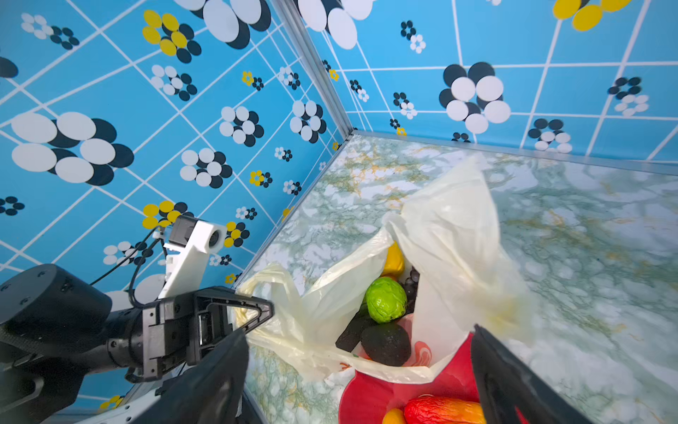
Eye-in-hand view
Prompt: Looking through the wrist camera, on which side of the gripper would you not find the dark fruit at pixel (385, 339): right or left?
Response: Left

Prompt: When packing items in order from the camera's right side to its left side, would the gripper be packed after the green round fruit at pixel (385, 296)?
Response: Yes

Prompt: Should the gripper head right in the camera's view if it wants to get sideways closer to the green round fruit at pixel (385, 296)?
Response: Yes

